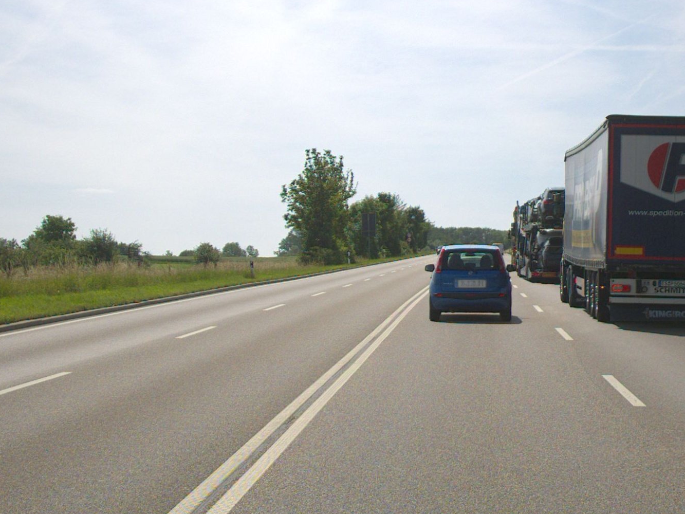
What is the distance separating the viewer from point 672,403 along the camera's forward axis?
1726 cm

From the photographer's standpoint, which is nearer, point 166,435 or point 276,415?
point 166,435

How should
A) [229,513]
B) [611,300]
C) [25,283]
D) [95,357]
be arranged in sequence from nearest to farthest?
[229,513]
[95,357]
[611,300]
[25,283]

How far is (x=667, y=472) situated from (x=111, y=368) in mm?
11090

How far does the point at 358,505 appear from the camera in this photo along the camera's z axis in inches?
411

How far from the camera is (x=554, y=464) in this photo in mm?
12368

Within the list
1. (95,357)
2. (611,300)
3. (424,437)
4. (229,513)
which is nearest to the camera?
(229,513)

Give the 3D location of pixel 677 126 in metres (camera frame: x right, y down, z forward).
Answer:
(6.18, -2.40, 32.36)

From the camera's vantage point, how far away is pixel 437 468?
39.7ft

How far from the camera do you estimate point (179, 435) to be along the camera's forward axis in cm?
1431

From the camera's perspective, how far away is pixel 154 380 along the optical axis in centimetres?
1999

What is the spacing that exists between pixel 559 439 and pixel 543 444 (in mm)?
330

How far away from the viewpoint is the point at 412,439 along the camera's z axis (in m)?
14.0

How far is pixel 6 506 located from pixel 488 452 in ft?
13.4

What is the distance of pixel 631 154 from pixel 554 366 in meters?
10.6

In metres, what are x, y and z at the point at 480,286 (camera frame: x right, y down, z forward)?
(2.68, 0.57, 34.08)

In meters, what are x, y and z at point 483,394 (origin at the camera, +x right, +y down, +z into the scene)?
(1.46, 1.42, 18.19)

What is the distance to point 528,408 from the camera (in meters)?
16.6

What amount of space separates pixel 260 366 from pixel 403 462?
980 cm

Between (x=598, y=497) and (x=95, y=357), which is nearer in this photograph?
(x=598, y=497)

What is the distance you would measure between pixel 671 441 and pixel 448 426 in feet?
6.36

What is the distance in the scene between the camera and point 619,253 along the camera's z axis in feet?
106

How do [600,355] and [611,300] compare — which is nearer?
[600,355]
